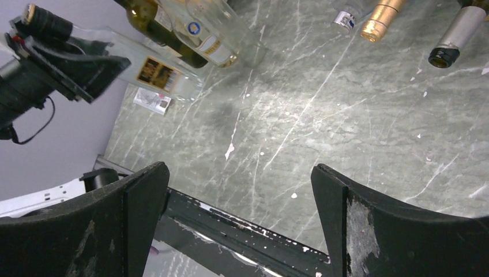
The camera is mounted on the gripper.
[INFO] the wine bottle @ <473, 14> left or right of hand: Right
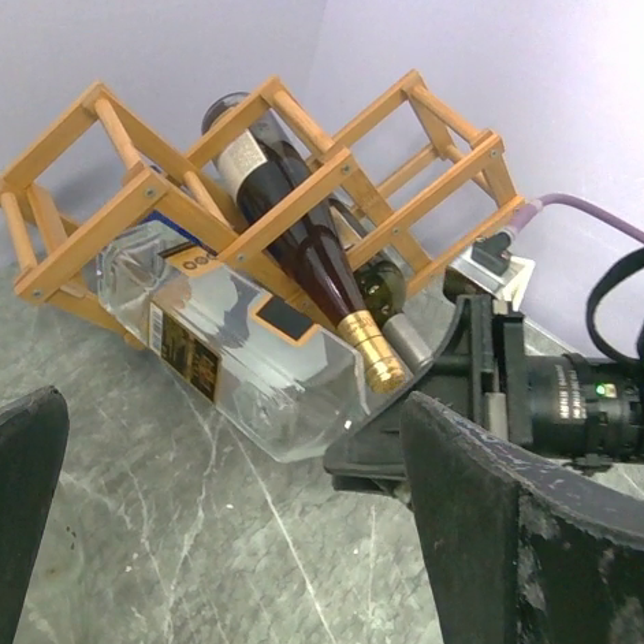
[INFO] the rack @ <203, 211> left or right of hand: Left
